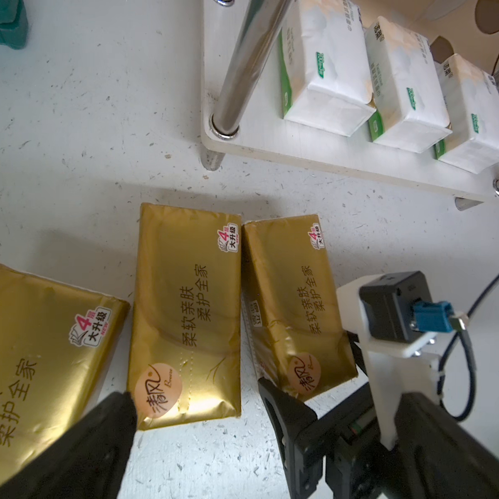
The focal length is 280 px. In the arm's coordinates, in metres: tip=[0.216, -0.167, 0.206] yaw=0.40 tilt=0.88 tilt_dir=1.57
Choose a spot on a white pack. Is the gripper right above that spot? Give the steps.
White pack: pixel (324, 77)
Going straight down, the gripper lands at: (195, 375)
Error right in the image ≈ 0.091 m
Error up in the image ≈ 0.243 m
Image right, in the arm's axes = (cos(yaw), sin(yaw)) = (cos(0.40), sin(0.40)) = (0.921, 0.389)
Image up, in the arm's axes = (-sin(yaw), cos(yaw)) = (-0.389, 0.921)
Move = error right · image right + error up · image up = 0.091 · (0.921, 0.389) + 0.243 · (-0.389, 0.921) = (-0.011, 0.259) m
Goal = tip + move = (0.216, -0.167) + (-0.011, 0.259) = (0.205, 0.092) m
Length of the move = √((-0.011)² + 0.259²) = 0.259 m
Lined up (within 0.02 m)? 0.259 ≥ 0.02, so no
